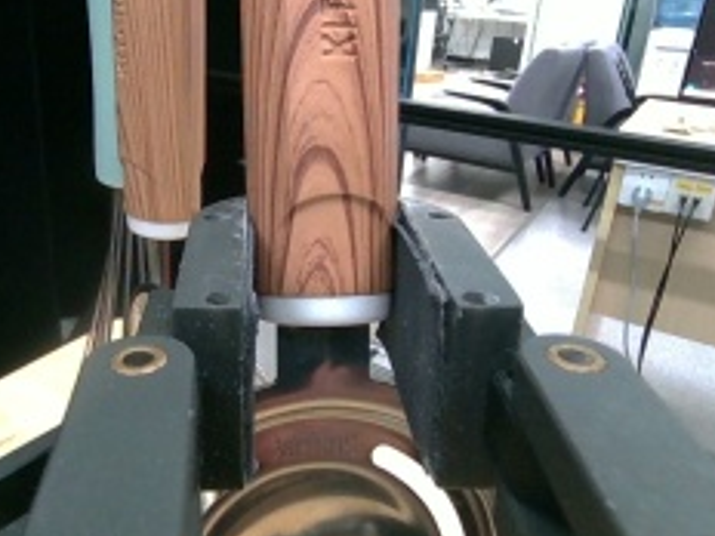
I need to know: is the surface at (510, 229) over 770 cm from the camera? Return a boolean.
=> false
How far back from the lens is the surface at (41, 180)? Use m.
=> approx. 1.333 m
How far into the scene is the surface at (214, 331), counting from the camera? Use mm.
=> approx. 74 mm
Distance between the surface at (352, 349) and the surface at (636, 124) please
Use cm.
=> approx. 156.2 cm
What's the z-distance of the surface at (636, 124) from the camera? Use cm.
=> approx. 150.5 cm
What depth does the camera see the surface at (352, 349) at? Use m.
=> approx. 0.098 m
